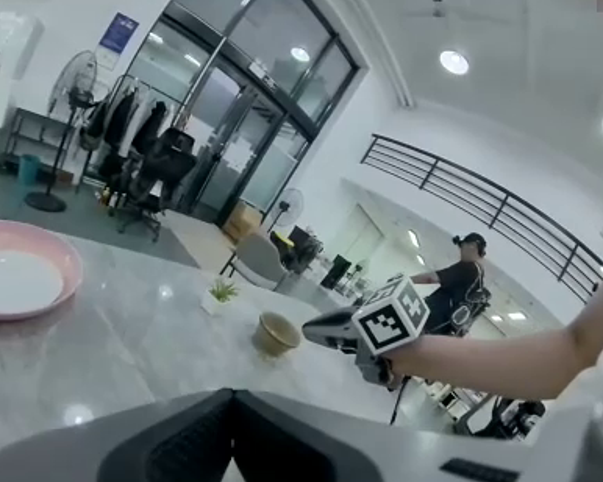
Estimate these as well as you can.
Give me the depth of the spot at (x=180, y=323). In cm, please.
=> 40.0 cm.
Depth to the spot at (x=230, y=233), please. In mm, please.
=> 4216 mm.
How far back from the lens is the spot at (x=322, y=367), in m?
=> 0.620 m.
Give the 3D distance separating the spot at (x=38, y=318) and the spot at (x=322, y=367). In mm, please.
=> 663 mm.
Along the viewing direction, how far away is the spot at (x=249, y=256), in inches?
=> 69.5 in.
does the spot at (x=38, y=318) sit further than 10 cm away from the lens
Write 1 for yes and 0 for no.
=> 1
